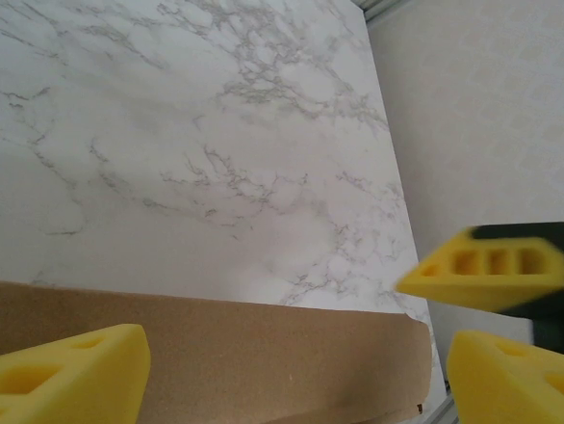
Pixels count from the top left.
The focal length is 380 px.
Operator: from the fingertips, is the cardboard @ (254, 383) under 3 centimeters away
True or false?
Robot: False.
